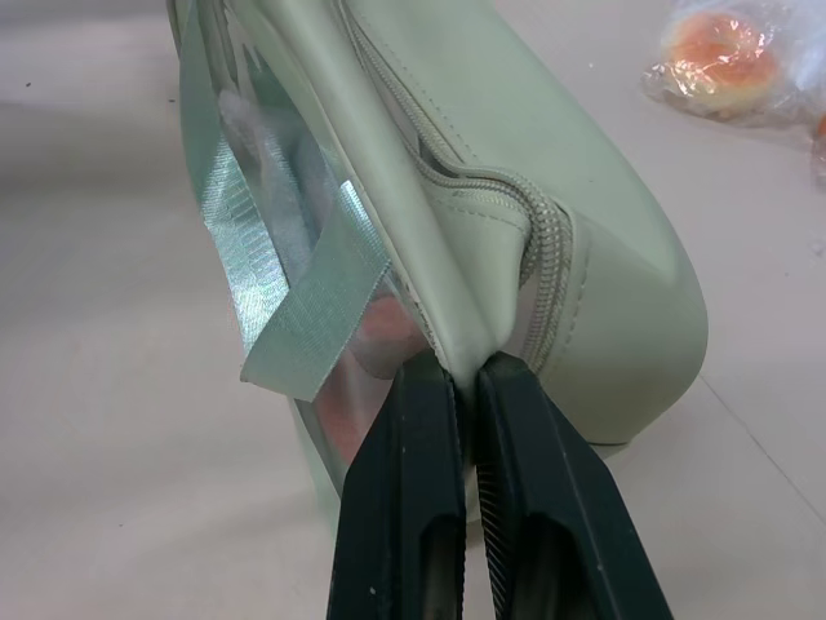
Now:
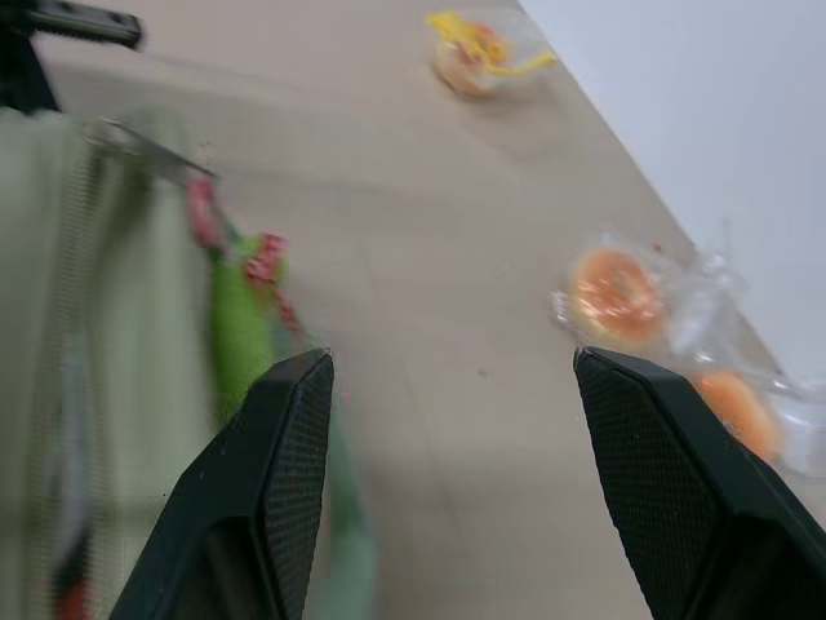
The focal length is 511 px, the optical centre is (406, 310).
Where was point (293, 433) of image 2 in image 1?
on the gripper
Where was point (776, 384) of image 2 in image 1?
out of view
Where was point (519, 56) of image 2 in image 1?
out of view
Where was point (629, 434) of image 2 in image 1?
on the gripper
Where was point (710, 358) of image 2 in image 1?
out of view
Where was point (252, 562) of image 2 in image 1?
on the gripper
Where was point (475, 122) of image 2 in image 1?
out of view
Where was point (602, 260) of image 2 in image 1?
[694, 21]
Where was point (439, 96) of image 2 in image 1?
out of view
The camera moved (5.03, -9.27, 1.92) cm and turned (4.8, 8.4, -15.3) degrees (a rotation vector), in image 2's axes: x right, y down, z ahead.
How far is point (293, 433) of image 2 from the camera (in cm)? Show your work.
Match in image 1: it moves with the camera, so can't triangulate
Depth by eye ≈ 7.2 cm
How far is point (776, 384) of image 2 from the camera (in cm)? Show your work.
Match in image 1: out of view, so can't triangulate
Depth by eye ≈ 42.0 cm
